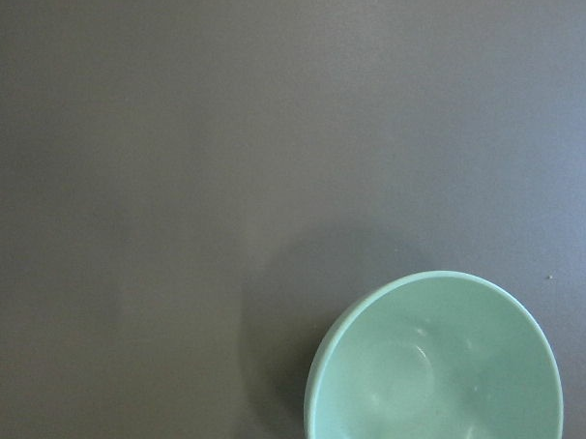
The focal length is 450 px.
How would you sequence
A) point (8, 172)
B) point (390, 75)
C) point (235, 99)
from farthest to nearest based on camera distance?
point (390, 75)
point (235, 99)
point (8, 172)

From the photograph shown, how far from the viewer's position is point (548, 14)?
315mm

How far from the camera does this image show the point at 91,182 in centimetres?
22.9

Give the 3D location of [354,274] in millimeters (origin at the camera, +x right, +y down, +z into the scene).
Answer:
(36, 32, 260)

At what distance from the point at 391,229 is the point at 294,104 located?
0.305 ft

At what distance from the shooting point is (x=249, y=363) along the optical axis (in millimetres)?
240

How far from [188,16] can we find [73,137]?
9.1 cm

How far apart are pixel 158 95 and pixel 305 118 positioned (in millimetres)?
82

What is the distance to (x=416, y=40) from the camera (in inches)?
11.24

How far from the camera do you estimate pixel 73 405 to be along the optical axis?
21.7 centimetres

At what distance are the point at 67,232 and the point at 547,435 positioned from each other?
10.33 inches

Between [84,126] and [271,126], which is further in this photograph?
[271,126]

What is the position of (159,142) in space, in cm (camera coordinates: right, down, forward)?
(-7.1, -4.1, 24.0)

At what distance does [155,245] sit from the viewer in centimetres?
23.4

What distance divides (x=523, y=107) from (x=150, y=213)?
24.9 centimetres

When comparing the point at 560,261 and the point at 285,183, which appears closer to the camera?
the point at 285,183

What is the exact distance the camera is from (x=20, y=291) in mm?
216

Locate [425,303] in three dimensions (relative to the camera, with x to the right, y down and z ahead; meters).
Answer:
(0.071, 0.045, 0.240)

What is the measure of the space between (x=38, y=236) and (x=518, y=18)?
327mm

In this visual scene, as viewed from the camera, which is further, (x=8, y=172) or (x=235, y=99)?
(x=235, y=99)

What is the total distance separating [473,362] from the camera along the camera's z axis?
251mm

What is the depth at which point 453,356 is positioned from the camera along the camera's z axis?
0.256 m

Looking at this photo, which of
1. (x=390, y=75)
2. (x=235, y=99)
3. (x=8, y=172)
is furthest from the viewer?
(x=390, y=75)
